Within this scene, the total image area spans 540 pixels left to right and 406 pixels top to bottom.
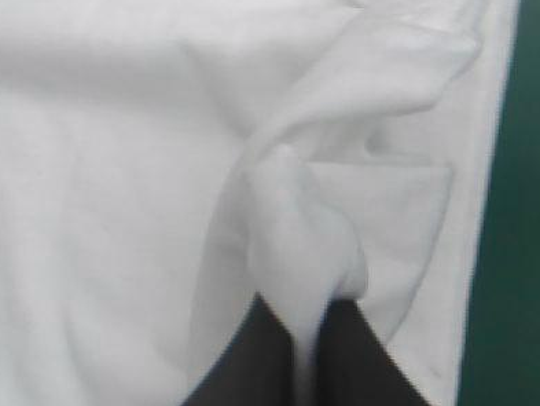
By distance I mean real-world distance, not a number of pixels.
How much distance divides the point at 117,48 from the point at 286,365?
139 millimetres

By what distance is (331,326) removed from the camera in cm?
10.3

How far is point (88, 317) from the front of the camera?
0.232 meters

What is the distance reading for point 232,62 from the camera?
0.195 metres

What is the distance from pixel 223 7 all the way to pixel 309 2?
0.026m

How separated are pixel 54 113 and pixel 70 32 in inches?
1.11

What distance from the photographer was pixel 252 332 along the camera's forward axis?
0.332ft

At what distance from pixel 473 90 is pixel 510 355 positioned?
7.7 centimetres

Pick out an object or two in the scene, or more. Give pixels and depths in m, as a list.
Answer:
- T-shirt (63, 68): 0.212 m

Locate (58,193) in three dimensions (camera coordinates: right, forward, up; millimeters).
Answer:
(-69, 226, 3)

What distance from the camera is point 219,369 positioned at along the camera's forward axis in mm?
92

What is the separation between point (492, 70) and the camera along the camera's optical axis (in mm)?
181

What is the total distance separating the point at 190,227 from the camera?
0.706ft

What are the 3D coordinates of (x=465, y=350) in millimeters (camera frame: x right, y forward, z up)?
(57, 201, -43)

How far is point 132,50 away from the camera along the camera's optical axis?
0.204 meters
